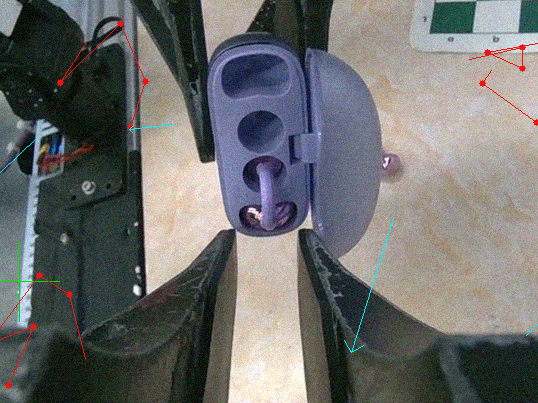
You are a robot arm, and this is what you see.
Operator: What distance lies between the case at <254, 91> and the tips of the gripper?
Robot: about 1.9 in
